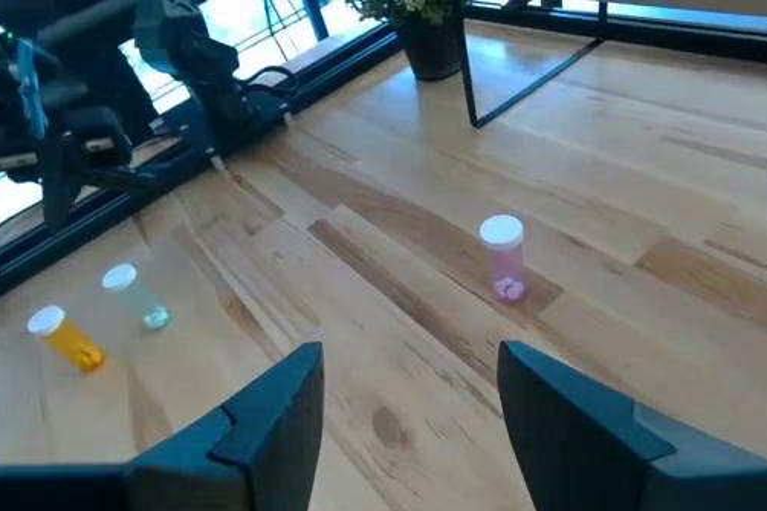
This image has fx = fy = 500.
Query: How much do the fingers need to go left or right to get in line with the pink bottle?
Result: right by 7.1 cm
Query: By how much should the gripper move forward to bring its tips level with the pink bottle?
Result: 20.7 cm
